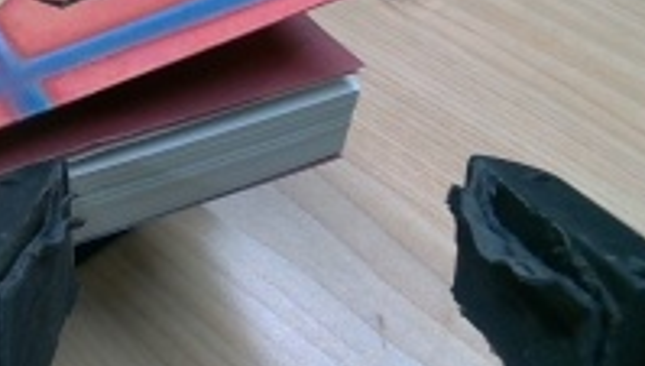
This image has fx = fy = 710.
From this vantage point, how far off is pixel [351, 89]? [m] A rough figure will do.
0.13 metres.
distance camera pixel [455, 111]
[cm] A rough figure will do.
24 centimetres.
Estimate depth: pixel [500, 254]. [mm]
92 millimetres.
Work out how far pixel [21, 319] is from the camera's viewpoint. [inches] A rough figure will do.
3 inches.
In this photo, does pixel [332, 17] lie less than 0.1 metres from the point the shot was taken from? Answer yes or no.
No.
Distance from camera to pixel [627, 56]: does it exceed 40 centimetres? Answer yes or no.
No.
